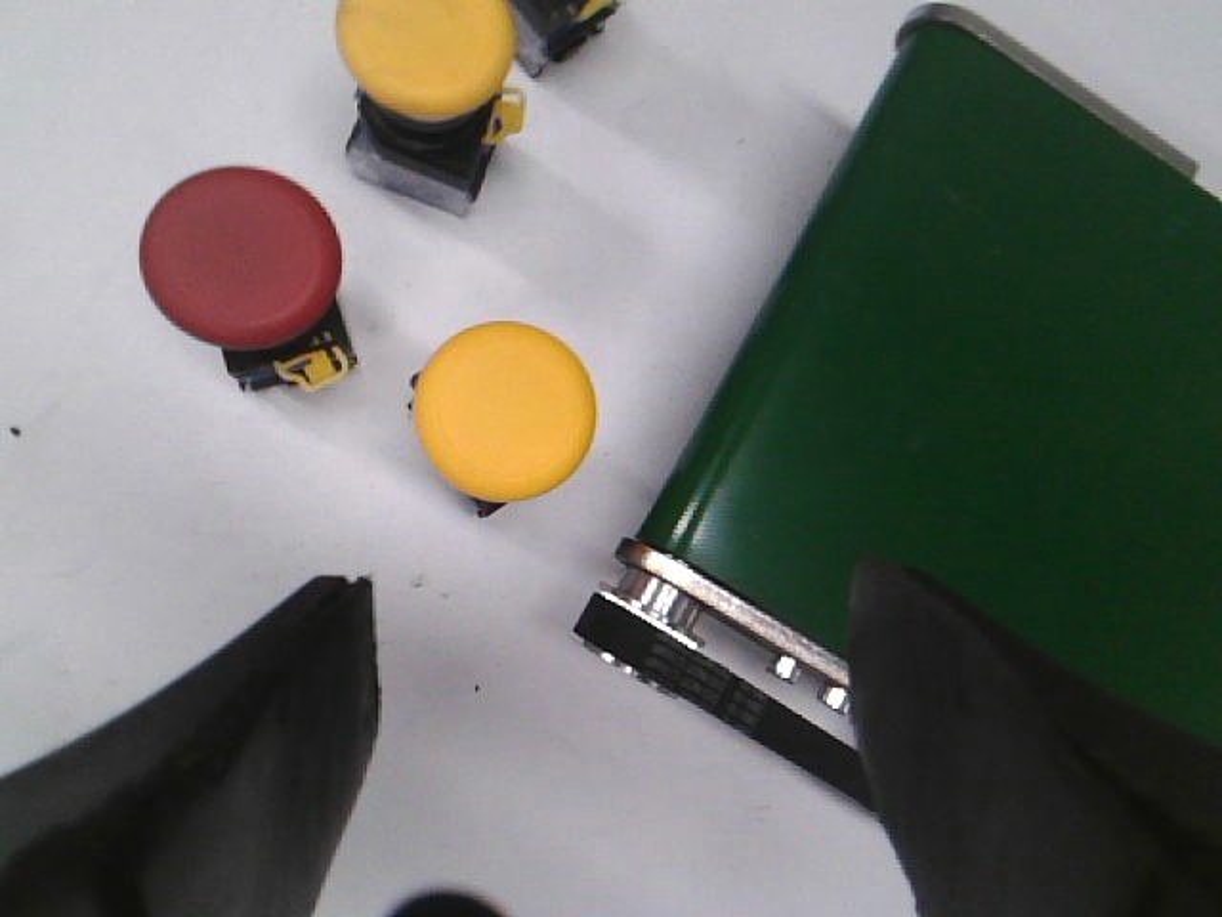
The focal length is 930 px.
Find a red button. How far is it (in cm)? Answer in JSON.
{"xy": [239, 247], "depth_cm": 19.0}
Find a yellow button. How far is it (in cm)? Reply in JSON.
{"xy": [506, 405], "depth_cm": 19.5}
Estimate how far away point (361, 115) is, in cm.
24.6
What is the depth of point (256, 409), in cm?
25.8
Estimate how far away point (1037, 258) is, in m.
0.231
